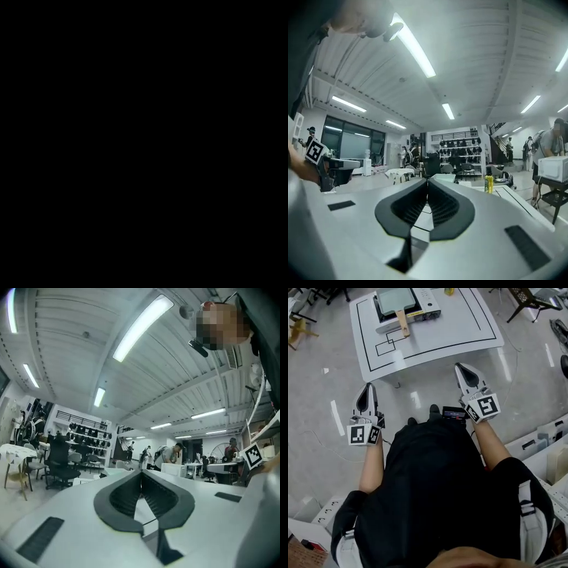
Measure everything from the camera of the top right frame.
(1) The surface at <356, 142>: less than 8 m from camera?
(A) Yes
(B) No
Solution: A
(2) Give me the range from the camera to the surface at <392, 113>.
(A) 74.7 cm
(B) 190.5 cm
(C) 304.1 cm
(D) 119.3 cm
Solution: C
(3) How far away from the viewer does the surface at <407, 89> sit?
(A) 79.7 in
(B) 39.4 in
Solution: A
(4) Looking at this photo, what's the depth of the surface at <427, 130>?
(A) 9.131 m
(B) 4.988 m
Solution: B
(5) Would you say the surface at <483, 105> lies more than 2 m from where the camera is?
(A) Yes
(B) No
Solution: A
